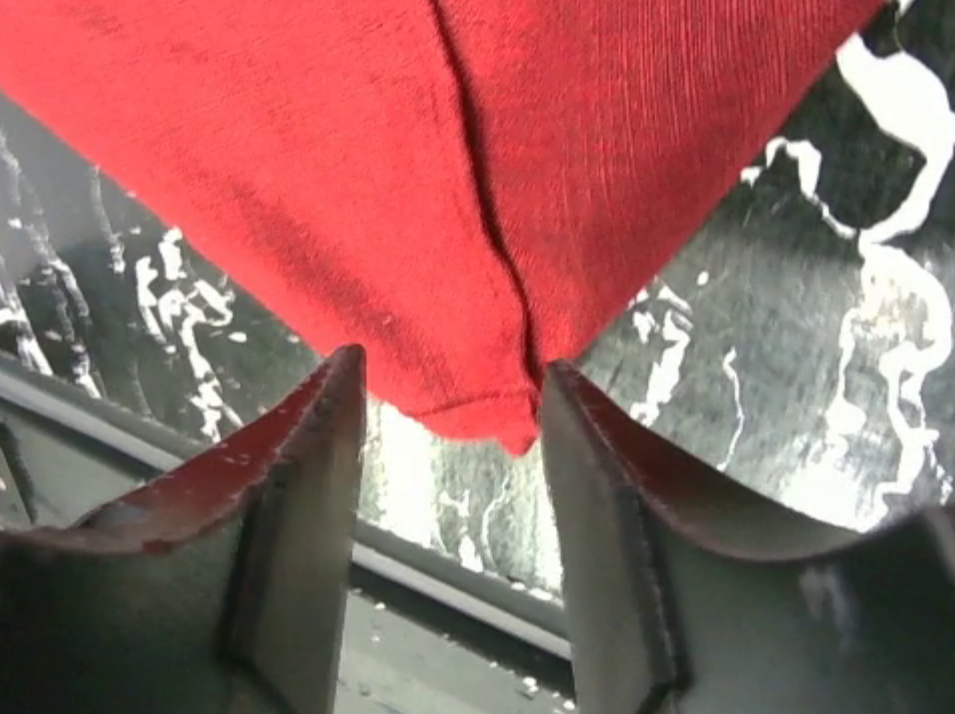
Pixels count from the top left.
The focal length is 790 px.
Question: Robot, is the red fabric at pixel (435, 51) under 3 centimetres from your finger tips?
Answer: No

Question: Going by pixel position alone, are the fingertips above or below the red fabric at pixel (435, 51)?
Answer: Below

